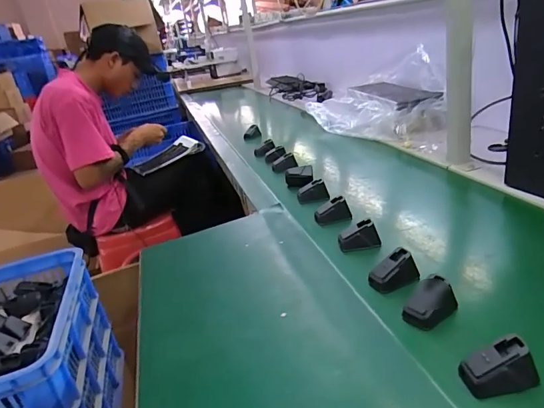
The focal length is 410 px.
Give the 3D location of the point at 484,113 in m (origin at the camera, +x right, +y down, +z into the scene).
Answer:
(0.529, -0.226, 0.998)

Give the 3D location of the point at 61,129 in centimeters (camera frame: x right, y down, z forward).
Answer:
(-66.5, -23.4, 135.9)

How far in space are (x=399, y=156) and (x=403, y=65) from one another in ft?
1.614

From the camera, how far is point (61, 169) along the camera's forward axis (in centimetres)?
145.8

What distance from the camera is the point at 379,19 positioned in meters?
1.578

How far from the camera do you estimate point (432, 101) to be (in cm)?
117.0

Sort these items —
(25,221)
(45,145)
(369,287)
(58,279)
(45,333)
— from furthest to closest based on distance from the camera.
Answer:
1. (25,221)
2. (45,145)
3. (58,279)
4. (45,333)
5. (369,287)

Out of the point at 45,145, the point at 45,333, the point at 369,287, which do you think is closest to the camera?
the point at 369,287

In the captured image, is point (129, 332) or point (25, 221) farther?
point (25, 221)

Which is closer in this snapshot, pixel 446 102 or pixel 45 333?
pixel 45 333

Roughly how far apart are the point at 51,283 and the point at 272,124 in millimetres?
1556

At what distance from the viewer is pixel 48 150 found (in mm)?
1425

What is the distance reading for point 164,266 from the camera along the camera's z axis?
74.4 centimetres

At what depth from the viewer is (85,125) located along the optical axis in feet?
4.519

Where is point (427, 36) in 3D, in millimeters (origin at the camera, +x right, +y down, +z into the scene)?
(536, -577, 1400)

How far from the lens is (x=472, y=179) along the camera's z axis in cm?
85.8

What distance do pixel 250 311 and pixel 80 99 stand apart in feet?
3.586

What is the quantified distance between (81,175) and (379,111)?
3.138 feet

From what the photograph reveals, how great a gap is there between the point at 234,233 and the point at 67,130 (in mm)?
853

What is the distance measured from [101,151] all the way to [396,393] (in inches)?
49.21

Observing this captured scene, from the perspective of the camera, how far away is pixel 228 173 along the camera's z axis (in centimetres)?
121.8

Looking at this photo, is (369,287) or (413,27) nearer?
(369,287)

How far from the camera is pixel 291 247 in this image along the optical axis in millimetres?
719
